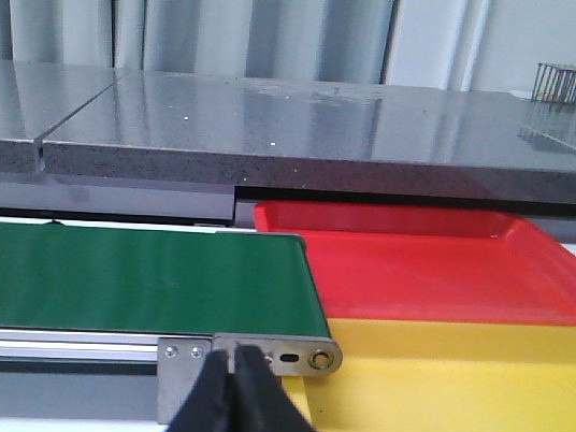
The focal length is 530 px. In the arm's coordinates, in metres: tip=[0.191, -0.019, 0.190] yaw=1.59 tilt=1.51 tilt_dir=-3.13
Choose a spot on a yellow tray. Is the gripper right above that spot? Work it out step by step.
Yellow tray: pixel (452, 414)
Where the gripper would land: below the image
Error right in the image ≈ 0.156 m
Error up in the image ≈ 0.195 m
Image right, in the arm's axes = (cos(yaw), sin(yaw)) = (cos(1.59), sin(1.59)) = (-0.019, 1.000)
Image up, in the arm's axes = (-sin(yaw), cos(yaw)) = (-1.000, -0.019)
Move = error right × image right + error up × image up = 0.156 × (-0.019, 1.000) + 0.195 × (-1.000, -0.019) = (-0.198, 0.152) m
Goal = tip + move = (0.191, -0.019) + (-0.198, 0.152) = (-0.007, 0.133) m
Distance to move = √((-0.198)² + 0.152²) = 0.250 m
Lined up (within 0.02 m)? 0.250 ≥ 0.02, so no
